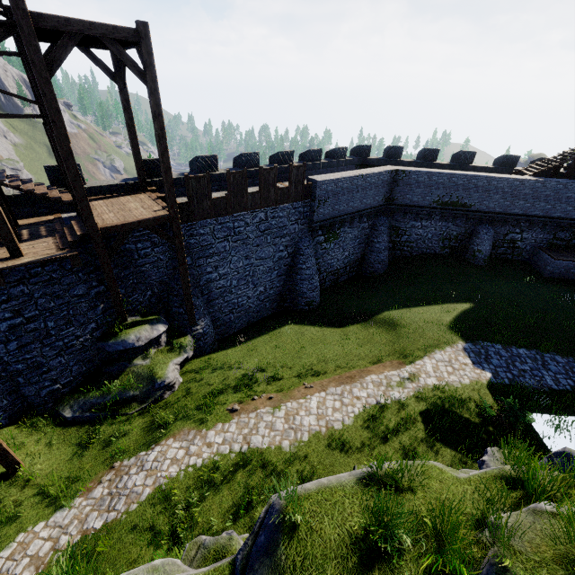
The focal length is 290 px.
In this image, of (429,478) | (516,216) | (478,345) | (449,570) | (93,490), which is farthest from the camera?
(516,216)

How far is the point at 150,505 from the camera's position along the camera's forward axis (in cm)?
873

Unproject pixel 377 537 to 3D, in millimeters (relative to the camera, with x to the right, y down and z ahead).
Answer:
(1499, 4154, 4773)

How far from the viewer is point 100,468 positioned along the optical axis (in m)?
10.2

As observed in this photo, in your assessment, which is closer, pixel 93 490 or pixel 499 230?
pixel 93 490

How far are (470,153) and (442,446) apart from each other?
23896 mm

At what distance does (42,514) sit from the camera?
8.80 m

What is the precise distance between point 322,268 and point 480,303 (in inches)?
429

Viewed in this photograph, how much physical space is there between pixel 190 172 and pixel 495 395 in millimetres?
19428

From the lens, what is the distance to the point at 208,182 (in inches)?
528

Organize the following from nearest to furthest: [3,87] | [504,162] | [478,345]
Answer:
[478,345] < [504,162] < [3,87]

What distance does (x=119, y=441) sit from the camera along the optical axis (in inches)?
437

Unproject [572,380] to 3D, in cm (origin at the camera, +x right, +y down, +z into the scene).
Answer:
(1360, 443, 1371)

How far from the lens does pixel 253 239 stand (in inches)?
659

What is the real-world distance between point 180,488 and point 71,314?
24.8ft

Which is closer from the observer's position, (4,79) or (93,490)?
(93,490)

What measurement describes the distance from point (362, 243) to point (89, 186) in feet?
62.2

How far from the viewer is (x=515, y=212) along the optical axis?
2225 cm

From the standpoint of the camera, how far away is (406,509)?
5.15m

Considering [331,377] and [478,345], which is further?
[478,345]

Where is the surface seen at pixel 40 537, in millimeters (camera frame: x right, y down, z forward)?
(-7117, 7221, 8297)

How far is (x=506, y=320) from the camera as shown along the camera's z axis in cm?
1742

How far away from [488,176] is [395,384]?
58.6 ft
